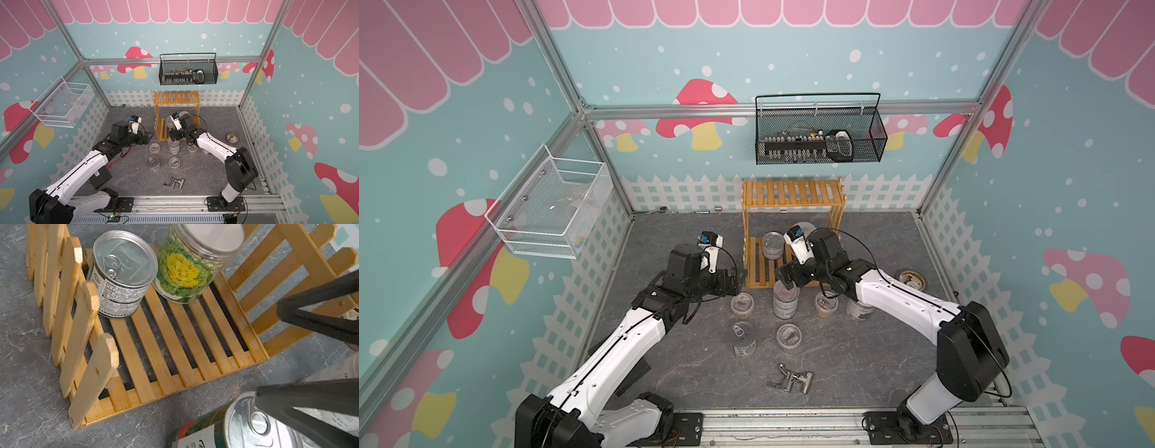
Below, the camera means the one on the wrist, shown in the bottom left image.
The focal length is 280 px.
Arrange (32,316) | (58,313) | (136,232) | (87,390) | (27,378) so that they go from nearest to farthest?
(87,390), (58,313), (27,378), (32,316), (136,232)

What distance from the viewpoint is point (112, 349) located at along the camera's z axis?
0.155 meters

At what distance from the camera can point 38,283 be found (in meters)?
0.298

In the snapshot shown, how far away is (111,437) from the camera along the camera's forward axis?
0.297 metres

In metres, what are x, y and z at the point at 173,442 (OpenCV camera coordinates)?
(-0.008, 0.107, 0.303)

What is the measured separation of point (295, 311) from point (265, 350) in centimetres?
18.5

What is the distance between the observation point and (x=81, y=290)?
177 mm

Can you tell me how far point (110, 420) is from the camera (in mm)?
304

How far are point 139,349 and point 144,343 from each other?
0.010 meters

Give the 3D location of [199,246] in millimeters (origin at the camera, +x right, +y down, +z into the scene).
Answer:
(18, -90, 325)

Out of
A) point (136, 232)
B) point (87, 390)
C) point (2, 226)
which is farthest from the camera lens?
point (136, 232)

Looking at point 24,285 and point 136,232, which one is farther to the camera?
point 136,232

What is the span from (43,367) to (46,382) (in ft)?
0.059

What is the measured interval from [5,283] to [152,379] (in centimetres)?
21.2

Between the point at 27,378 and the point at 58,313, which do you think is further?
the point at 27,378

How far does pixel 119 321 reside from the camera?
34.5cm

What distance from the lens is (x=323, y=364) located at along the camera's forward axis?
1.691 feet

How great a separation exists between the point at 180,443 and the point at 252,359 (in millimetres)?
182

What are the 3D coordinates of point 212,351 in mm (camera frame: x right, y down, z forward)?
(39, 20, 395)

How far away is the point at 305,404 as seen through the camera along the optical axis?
181mm

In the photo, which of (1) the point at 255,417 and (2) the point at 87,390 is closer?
(2) the point at 87,390

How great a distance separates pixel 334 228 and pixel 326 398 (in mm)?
238

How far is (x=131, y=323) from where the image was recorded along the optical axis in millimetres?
363
